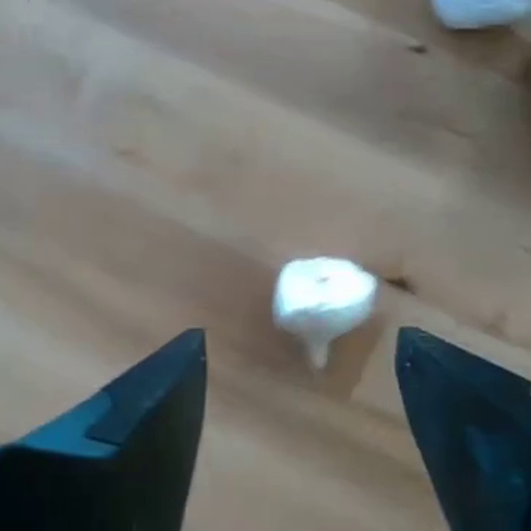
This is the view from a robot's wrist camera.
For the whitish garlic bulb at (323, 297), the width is 1.3 inches.
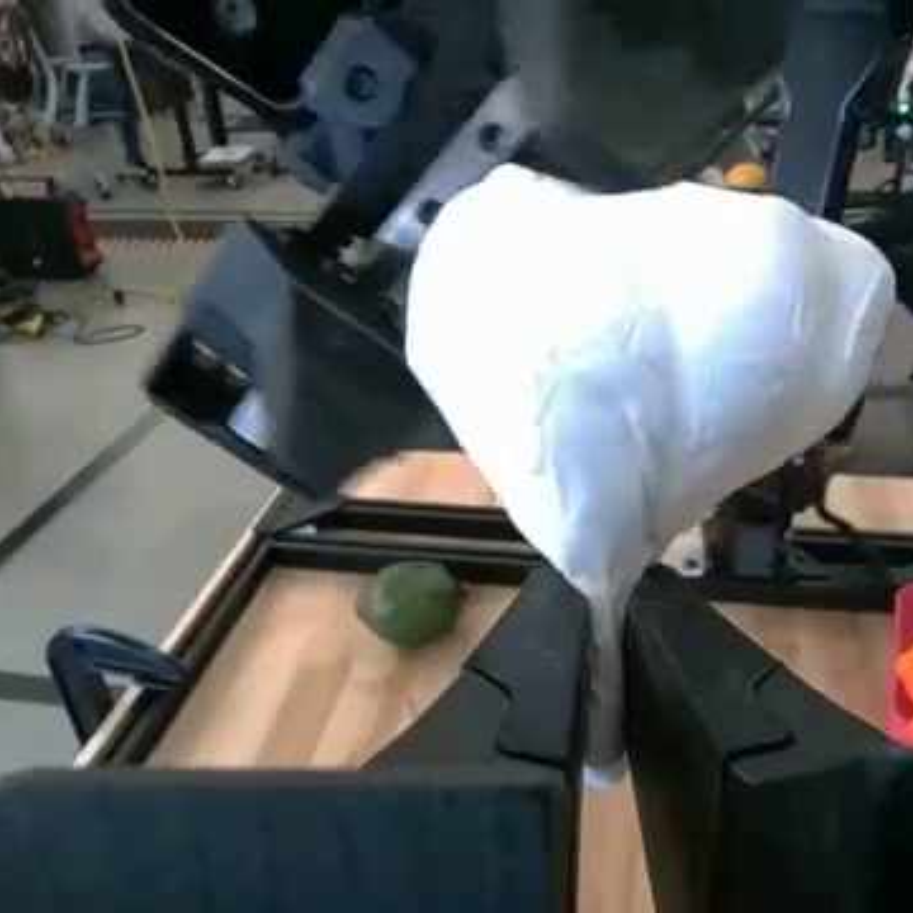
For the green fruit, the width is 2.4 inches.
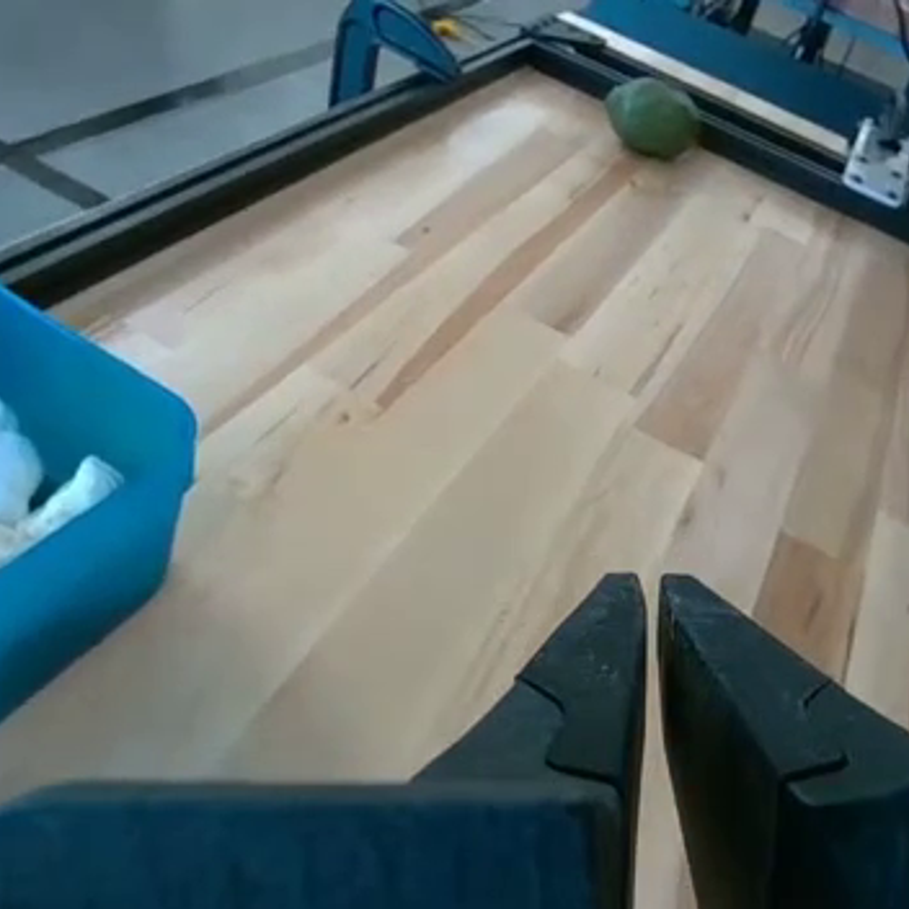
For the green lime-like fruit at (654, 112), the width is 2.0 inches.
